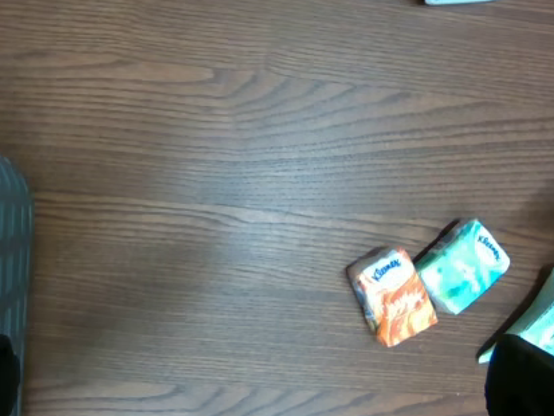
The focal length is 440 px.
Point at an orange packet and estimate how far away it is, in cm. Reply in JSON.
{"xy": [391, 291], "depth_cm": 37.5}
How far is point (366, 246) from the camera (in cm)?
40.5
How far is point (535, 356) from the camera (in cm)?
7.6
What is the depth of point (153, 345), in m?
0.388
